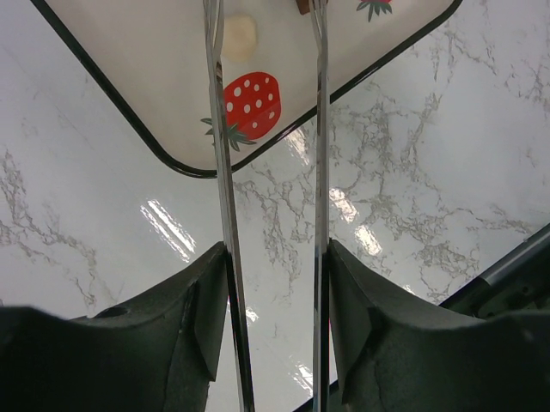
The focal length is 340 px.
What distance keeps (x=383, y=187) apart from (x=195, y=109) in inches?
6.33

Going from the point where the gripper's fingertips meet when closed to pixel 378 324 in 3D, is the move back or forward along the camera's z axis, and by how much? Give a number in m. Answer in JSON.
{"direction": "back", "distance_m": 0.080}

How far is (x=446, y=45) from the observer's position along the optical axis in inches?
10.31

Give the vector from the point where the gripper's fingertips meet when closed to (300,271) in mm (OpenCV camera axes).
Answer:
(19, 36, 135)

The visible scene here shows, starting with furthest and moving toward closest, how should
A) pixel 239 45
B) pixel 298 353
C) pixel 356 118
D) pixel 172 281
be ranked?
1. pixel 298 353
2. pixel 356 118
3. pixel 239 45
4. pixel 172 281

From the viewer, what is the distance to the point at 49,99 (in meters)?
0.23

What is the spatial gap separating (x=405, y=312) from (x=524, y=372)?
42 millimetres

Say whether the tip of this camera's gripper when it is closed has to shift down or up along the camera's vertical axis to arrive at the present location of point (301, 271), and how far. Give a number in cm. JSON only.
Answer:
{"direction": "down", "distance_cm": 3.6}

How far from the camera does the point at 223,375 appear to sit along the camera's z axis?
29.5 centimetres

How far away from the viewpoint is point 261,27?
238 millimetres

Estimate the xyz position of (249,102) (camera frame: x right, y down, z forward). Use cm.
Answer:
(-2.2, -7.7, 24.7)

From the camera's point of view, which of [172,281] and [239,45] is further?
[239,45]

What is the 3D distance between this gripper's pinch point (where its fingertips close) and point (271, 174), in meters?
0.12

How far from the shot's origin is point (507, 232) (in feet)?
1.00

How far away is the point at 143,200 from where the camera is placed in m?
0.26

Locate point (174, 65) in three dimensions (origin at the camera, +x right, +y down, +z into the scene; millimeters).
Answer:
(-74, -100, 235)

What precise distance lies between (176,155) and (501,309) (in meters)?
0.32

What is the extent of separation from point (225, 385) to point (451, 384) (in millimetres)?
293

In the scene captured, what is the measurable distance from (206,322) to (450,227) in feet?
0.85

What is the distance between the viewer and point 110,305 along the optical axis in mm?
268

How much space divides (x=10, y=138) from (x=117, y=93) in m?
0.09

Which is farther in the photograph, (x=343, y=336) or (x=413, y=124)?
(x=413, y=124)

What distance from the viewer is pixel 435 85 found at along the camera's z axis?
0.27 metres

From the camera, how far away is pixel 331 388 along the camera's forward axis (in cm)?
31.2

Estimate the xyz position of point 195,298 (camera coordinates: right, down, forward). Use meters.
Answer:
(-0.023, 0.024, 0.090)

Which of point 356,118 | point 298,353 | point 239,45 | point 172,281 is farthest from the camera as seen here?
point 298,353
